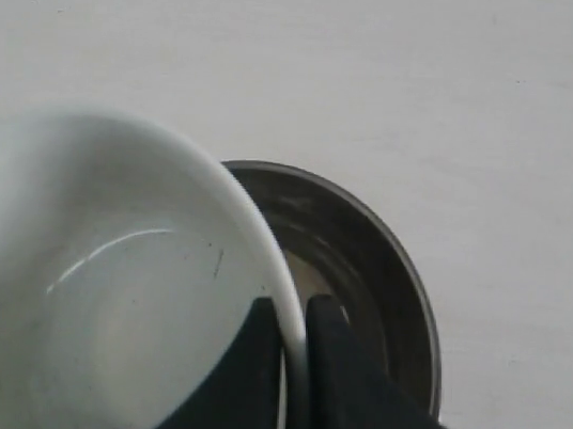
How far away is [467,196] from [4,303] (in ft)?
0.646

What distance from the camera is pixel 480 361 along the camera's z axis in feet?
0.729

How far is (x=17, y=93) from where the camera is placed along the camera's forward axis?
13.29 inches

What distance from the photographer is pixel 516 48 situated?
0.280 m

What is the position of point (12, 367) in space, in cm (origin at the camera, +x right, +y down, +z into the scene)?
(-7.7, 4.3, 15.2)

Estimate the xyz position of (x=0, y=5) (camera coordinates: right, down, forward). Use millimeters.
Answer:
(-203, -149, 376)

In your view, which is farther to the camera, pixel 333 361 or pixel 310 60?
pixel 310 60

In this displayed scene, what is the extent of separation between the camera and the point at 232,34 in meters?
0.323

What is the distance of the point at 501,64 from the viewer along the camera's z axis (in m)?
0.278

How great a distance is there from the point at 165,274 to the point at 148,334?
0.018 meters

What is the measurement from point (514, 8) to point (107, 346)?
0.271 m

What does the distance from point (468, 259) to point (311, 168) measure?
9.0 centimetres

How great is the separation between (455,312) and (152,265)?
0.138 meters

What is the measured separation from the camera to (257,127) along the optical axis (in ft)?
0.959

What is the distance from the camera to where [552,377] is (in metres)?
0.215

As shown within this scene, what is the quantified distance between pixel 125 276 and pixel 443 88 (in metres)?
0.197

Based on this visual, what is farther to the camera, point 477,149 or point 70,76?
point 70,76

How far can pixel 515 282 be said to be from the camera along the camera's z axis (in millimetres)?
232

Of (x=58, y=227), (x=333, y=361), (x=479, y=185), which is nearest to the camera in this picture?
(x=333, y=361)

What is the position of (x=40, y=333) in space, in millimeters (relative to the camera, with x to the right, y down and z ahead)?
(-72, 35, 159)

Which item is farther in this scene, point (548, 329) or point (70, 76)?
point (70, 76)

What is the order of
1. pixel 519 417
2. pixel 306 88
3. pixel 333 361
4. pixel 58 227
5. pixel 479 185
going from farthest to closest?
pixel 306 88
pixel 479 185
pixel 519 417
pixel 58 227
pixel 333 361

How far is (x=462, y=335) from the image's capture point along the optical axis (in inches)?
8.96
